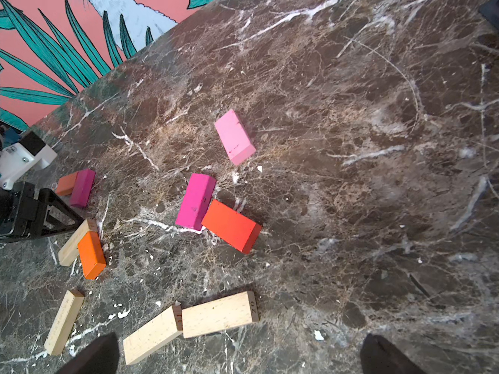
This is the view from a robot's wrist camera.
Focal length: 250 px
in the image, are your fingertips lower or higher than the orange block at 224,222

lower

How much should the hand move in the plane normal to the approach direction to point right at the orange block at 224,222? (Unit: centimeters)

left 1.5cm, then down 4.1cm

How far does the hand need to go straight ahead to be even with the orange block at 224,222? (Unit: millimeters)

158mm

